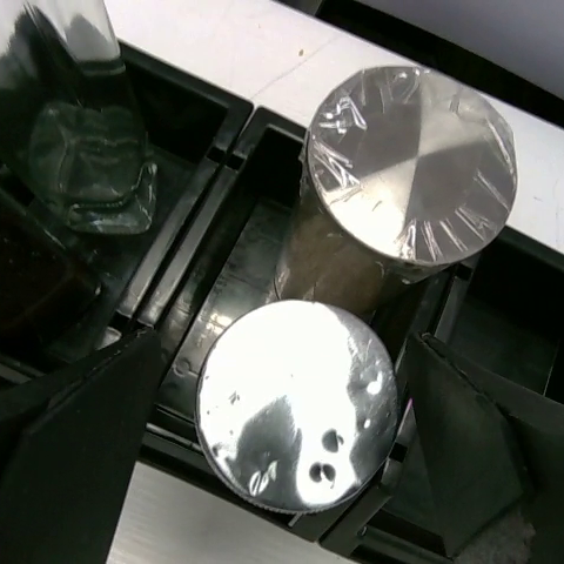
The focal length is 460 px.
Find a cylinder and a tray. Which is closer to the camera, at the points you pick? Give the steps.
Cylinder: at (408, 188), depth ≈ 13.8 cm
Tray: at (193, 118), depth ≈ 24.2 cm
Compare the depths: 13.8 < 24.2
Answer: cylinder
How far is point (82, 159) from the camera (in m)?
0.22
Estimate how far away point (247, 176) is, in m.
0.23
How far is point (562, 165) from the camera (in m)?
0.34
